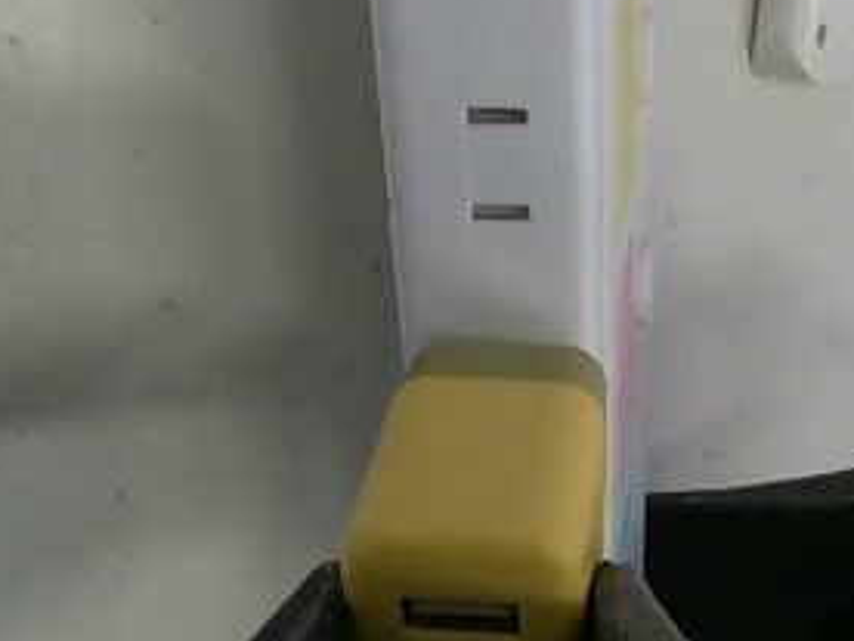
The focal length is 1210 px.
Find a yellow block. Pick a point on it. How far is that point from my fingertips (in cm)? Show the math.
Where the fingertips would meet: pixel (482, 581), depth ≈ 14.8 cm
Yellow block: pixel (478, 527), depth ≈ 12.7 cm
Forward = object depth - fingertip depth = 12.7 - 14.8 = -2.1 cm
Right of the fingertips ≈ 0.1 cm
Down from the fingertips ≈ -0.9 cm
Distance = √(forward² + right² + down²) = √((-2.1)² + 0.1² + (-0.9)²) = 2.3 cm
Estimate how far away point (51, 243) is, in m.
0.163
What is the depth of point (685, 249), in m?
0.302
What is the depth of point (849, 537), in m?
0.250
